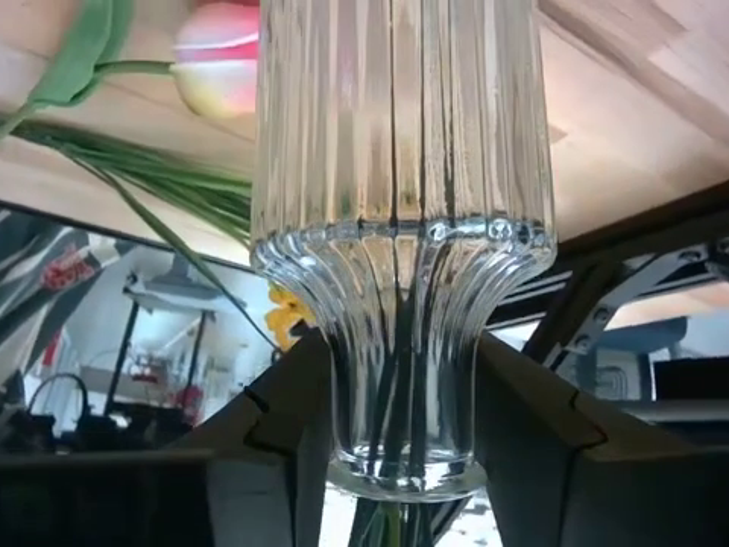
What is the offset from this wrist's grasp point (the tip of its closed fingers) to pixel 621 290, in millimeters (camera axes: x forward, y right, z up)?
(166, 133, 8)

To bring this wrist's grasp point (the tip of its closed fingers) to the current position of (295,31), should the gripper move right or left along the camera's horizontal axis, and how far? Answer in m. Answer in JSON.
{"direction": "left", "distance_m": 0.024}

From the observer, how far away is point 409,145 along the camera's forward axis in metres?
0.087

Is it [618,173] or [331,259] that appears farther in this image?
[618,173]

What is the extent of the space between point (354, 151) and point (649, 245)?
0.227 m

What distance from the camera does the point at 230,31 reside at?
15.5cm

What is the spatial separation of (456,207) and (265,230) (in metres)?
0.038

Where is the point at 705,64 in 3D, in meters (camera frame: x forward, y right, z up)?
(0.169, 0.117, 0.072)

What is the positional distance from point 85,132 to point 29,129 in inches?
1.16

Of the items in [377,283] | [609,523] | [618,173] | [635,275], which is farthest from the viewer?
[635,275]

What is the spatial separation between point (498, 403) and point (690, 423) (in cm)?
49.3

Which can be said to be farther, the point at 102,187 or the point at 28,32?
the point at 102,187

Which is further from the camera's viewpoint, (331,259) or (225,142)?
(225,142)

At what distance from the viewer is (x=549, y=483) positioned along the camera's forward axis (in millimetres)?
68

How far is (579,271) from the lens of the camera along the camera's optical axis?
0.966ft

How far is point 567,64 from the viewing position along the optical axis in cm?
17.4

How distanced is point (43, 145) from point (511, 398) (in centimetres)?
27.0

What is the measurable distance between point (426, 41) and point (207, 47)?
9.6 centimetres

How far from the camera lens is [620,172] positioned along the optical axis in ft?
0.764

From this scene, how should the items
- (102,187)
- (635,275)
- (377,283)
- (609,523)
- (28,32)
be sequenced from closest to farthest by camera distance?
(609,523) → (377,283) → (28,32) → (635,275) → (102,187)

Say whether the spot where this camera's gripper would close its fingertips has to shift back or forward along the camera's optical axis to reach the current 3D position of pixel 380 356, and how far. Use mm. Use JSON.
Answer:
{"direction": "back", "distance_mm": 20}

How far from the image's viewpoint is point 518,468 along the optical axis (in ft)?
0.253

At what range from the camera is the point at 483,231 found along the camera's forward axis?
3.41 inches

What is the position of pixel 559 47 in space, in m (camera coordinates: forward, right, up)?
(0.168, 0.067, 0.077)

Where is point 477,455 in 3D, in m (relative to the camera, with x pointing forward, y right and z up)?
(0.094, 0.021, -0.034)

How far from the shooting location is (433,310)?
0.293ft

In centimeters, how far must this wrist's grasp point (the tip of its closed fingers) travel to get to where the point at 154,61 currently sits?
16.0
